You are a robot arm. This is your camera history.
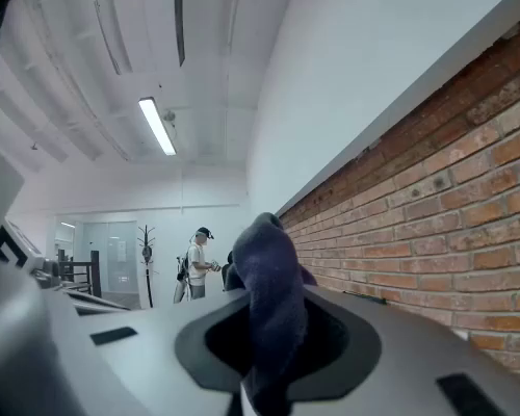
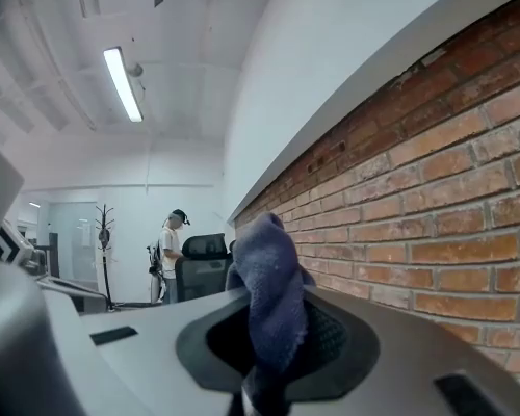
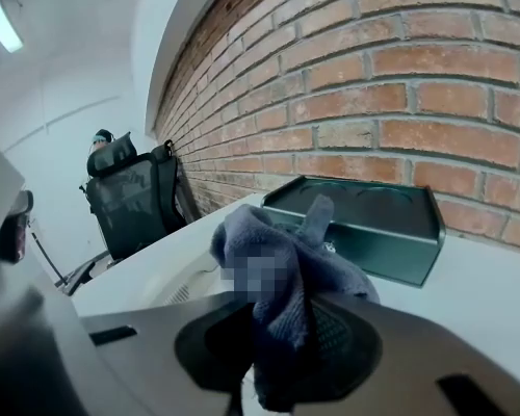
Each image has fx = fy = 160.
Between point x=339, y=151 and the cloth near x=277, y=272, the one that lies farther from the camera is point x=339, y=151.
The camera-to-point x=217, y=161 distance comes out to seventy-one centimetres.
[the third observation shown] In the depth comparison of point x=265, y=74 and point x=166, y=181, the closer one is point x=265, y=74.
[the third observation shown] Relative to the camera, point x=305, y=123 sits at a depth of thirty centimetres.
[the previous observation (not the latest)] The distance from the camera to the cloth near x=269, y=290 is eight centimetres.
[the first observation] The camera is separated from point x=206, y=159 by three hundred forty-one centimetres.
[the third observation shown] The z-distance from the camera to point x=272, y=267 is eight centimetres.
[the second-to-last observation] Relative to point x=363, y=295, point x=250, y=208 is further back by one hundred twenty-nine centimetres.
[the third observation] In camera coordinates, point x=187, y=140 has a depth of ninety-three centimetres.
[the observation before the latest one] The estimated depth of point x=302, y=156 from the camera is seventy-one centimetres.
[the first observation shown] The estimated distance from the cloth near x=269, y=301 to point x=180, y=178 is three hundred eighty-seven centimetres.
